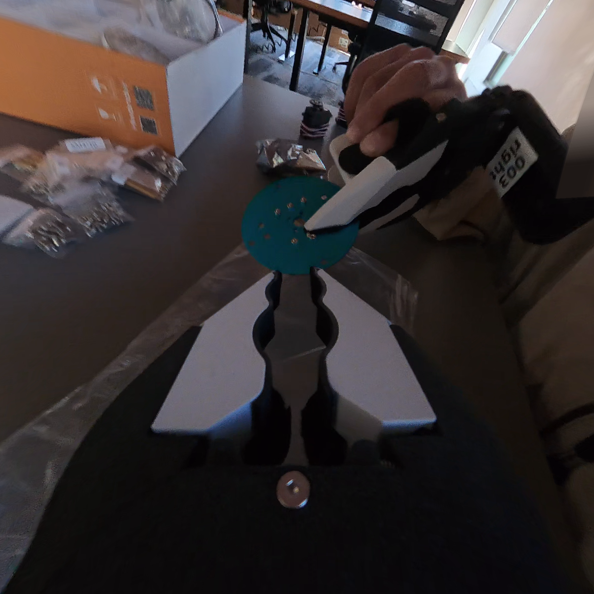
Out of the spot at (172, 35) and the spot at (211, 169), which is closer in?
Checking the spot at (172, 35) against the spot at (211, 169), the one with less depth is the spot at (211, 169).
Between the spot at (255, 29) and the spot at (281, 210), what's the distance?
The Euclidean distance from the spot at (255, 29) to the spot at (281, 210) measures 4838 mm.
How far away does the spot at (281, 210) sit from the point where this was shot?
The distance between the lens and the spot at (281, 210) is 192 mm.
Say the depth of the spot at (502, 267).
In camera coordinates, the spot at (502, 267) has a depth of 329 mm.
